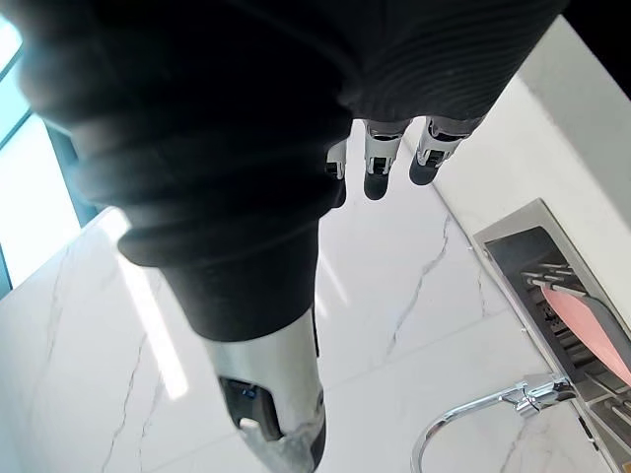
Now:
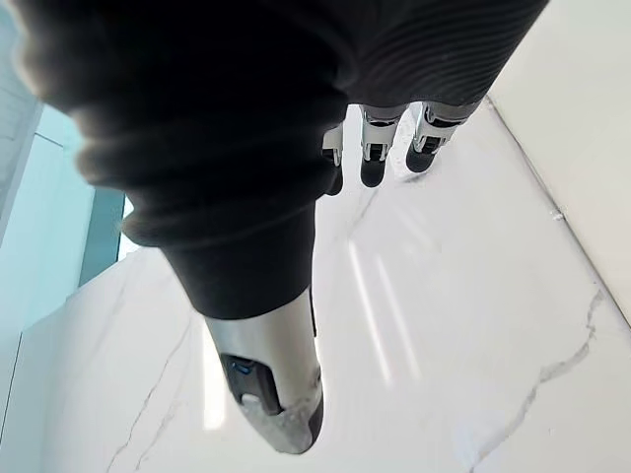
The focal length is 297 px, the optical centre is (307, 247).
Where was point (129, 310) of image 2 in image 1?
[72, 314]
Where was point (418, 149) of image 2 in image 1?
moved
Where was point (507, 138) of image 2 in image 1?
hidden
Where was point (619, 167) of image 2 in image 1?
hidden
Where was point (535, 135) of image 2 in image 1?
hidden
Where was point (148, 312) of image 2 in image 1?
[96, 309]
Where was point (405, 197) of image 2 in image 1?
hidden
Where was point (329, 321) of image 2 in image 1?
hidden
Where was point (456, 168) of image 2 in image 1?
hidden
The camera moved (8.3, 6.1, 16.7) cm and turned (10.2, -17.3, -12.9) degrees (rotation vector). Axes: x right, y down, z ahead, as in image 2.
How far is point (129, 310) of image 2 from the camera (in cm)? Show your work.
In image 1: (72, 314)
Lens distortion: small
Without the rotation = (72, 314) rotated by (-10.2, 17.3, 12.9) degrees = (174, 317)
Parallax in x = 174 - 129 = 45 px
Pixels from centre = 174 - 307 = -133 px
Depth = (focal length × move right - pixels from centre × move ahead) / parallax = (297 × 8.3 - (-133) × 16.7) / 45 = (2465.1 - (-2221.1)) / 45 = 4686.2 / 45 = 104.1 cm
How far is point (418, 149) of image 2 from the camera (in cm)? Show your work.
In image 1: it moved, so can't triangulate
Estimated depth ≈ 17.1 cm
